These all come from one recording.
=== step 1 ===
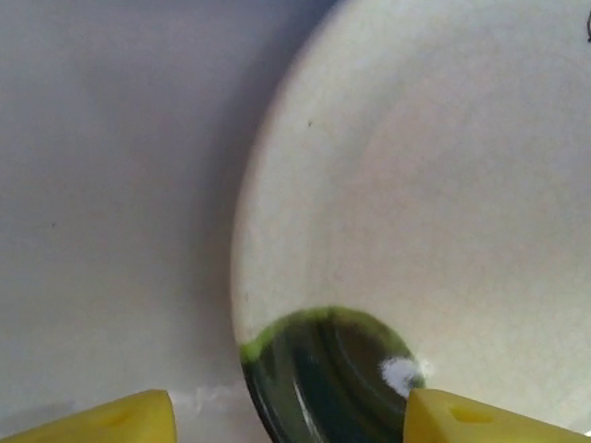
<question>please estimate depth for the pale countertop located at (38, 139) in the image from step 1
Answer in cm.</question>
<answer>10.0 cm</answer>
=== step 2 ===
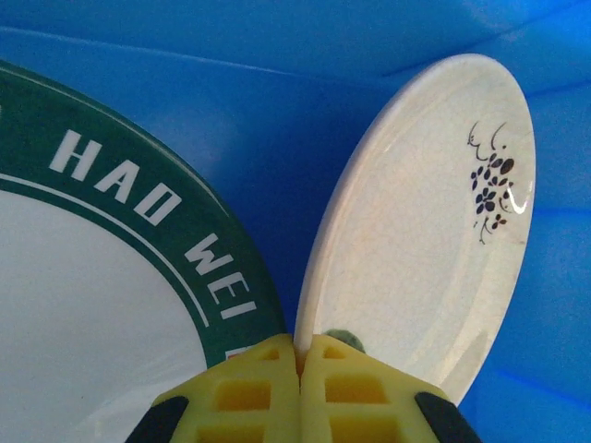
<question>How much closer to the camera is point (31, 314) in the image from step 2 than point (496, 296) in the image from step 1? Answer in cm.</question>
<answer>6.1 cm</answer>
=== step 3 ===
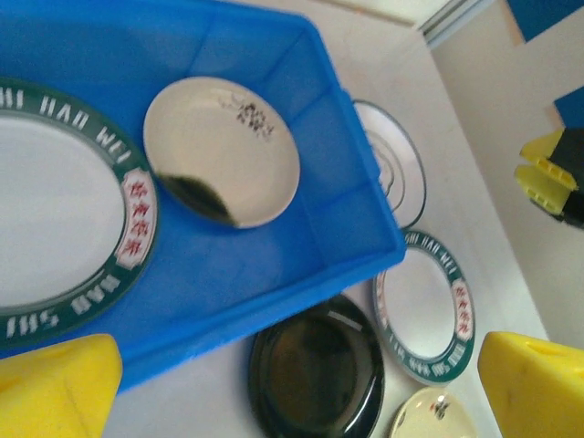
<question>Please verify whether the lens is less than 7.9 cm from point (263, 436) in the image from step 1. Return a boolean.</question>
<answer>False</answer>
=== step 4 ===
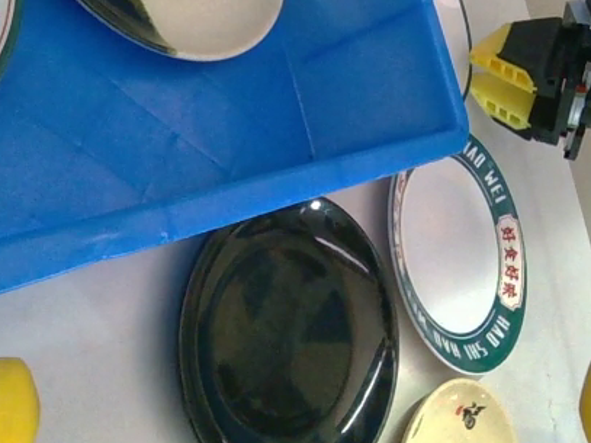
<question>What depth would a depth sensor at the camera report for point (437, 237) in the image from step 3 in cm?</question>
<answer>50.7 cm</answer>
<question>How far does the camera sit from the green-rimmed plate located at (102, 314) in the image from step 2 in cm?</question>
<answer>9.1 cm</answer>
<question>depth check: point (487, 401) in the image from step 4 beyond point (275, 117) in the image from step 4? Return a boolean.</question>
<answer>True</answer>
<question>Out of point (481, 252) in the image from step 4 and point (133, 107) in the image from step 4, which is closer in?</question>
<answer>Point (133, 107) in the image from step 4</answer>
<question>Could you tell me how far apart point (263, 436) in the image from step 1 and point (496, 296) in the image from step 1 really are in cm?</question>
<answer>7.1 cm</answer>
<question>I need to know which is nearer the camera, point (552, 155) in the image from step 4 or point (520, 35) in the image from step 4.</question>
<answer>Point (520, 35) in the image from step 4</answer>
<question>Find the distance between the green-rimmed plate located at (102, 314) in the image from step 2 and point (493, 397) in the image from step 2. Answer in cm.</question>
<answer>21.7 cm</answer>
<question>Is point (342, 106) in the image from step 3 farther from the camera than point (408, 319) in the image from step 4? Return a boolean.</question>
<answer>False</answer>
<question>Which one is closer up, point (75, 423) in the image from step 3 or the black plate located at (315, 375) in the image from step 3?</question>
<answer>Point (75, 423) in the image from step 3</answer>
